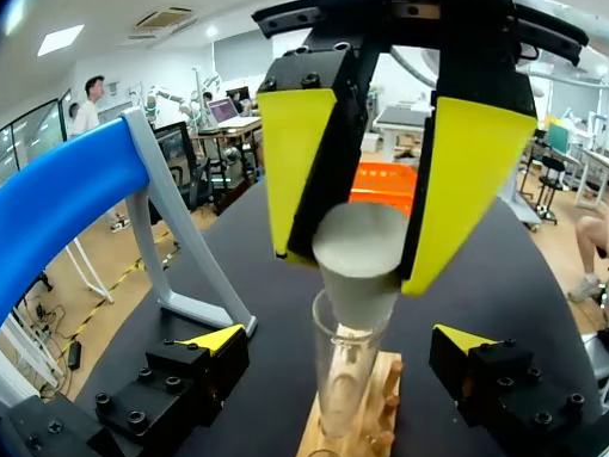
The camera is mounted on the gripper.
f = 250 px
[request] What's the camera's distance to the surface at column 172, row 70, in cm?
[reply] 413.7
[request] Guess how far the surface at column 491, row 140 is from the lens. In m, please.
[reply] 0.058
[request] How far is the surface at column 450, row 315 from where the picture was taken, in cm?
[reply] 27.5
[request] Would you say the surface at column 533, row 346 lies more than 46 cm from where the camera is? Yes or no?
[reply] No.
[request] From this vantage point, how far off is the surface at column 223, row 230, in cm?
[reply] 50.0
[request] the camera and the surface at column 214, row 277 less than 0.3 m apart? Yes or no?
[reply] Yes.
